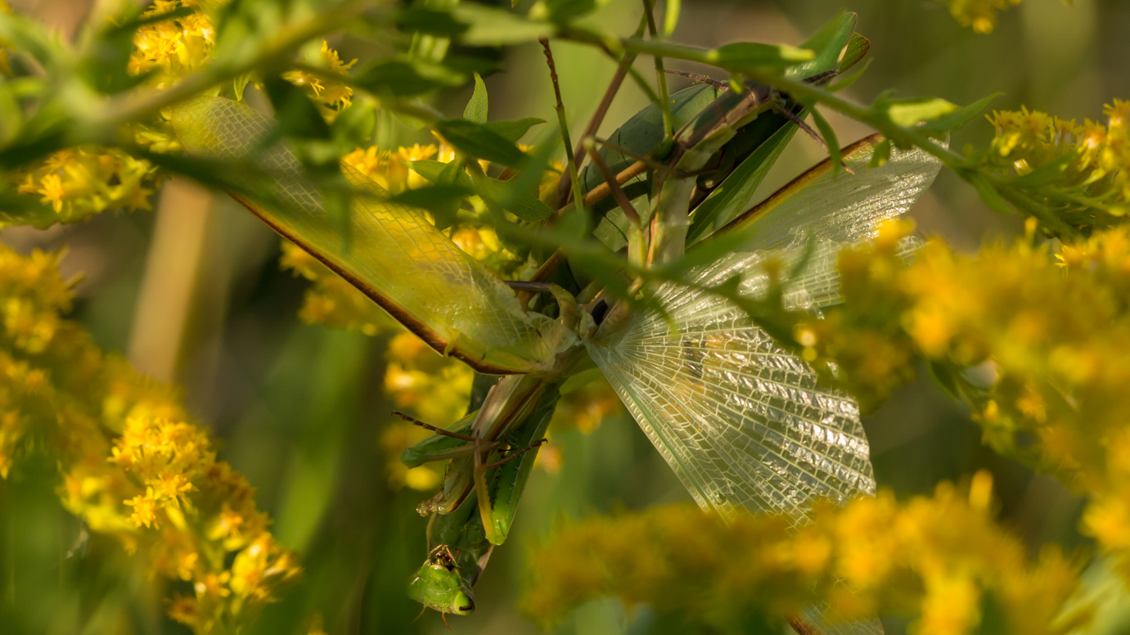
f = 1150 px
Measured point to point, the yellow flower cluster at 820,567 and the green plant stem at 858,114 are 4.8 cm apart.
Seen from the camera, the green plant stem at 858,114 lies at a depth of 12.3 cm.
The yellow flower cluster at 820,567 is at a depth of 11.8 cm.
